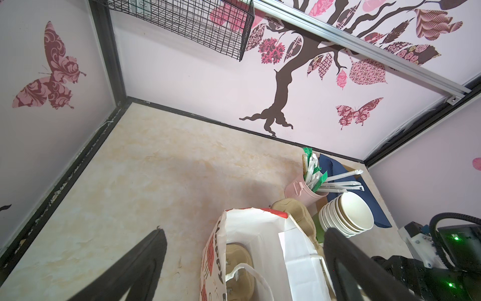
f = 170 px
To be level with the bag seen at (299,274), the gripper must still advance 74 millimetres.
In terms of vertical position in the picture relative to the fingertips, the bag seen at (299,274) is further down.
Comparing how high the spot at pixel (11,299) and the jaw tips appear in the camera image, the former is lower.
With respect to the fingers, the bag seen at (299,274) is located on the right.
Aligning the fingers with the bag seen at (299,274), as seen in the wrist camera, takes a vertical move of 175 millimetres down.
